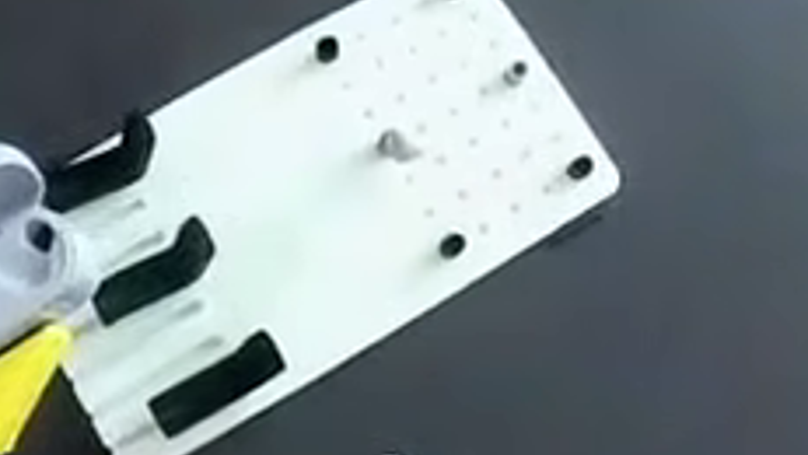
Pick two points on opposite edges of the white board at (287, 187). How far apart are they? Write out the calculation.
Actual span ≈ 15.9 cm
Endpoints: (220, 77), (380, 340)
Span in pixels = √((380 − 220)² + (340 − 77)²) = 308 px
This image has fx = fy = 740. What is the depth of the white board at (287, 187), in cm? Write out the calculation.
Distance from the camera = focal length × actual span ÷ span in pixels = 740 × 15.9 ÷ 308 = 38.2 cm
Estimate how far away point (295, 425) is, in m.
0.354
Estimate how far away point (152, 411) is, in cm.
32.0
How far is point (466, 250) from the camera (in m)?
0.368
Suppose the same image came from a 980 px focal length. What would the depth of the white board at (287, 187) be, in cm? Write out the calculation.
Distance from the camera = focal length × actual span ÷ span in pixels = 980 × 15.9 ÷ 308 = 50.6 cm
